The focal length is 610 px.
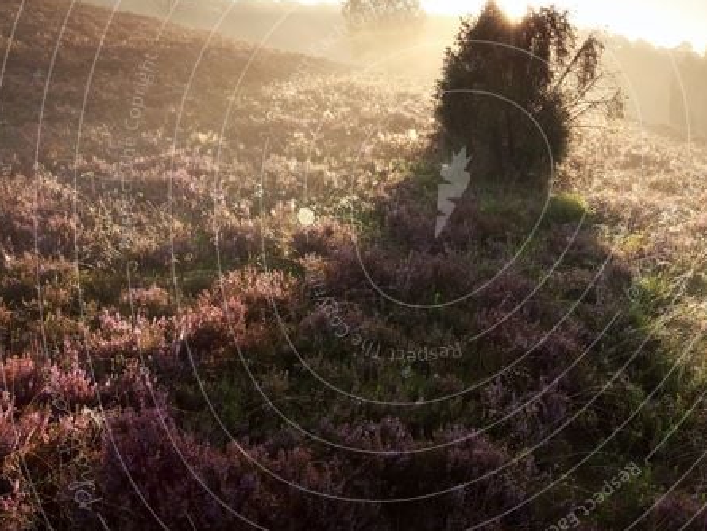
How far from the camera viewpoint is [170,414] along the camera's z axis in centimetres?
484

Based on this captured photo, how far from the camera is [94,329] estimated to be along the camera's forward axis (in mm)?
6500

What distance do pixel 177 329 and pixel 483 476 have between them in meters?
3.35

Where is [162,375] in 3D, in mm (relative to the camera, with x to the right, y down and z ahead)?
(-1577, 928, 5605)

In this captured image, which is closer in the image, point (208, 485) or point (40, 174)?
point (208, 485)

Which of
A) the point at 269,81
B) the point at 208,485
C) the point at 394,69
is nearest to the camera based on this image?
the point at 208,485

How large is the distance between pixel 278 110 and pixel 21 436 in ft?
51.7

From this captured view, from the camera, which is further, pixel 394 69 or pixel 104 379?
pixel 394 69

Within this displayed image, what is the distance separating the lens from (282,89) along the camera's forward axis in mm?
22036

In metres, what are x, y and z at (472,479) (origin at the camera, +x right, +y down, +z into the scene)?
(0.85, 1.49, 4.29)

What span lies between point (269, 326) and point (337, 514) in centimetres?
287

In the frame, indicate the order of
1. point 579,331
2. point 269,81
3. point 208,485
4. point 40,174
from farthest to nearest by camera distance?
point 269,81 > point 40,174 > point 579,331 > point 208,485

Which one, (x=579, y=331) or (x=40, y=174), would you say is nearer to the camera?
(x=579, y=331)

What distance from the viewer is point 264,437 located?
4784mm

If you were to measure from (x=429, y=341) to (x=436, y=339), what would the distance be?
2.7 inches

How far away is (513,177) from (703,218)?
3.94 m

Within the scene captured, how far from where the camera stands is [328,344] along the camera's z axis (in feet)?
20.3

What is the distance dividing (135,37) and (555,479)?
82.4ft

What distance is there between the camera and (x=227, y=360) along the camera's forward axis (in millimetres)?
5838

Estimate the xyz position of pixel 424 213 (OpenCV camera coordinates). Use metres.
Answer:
(1.23, -0.88, 10.27)

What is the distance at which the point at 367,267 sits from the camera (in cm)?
782

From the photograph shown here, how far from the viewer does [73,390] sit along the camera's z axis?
517 cm

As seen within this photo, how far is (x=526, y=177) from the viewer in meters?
12.7
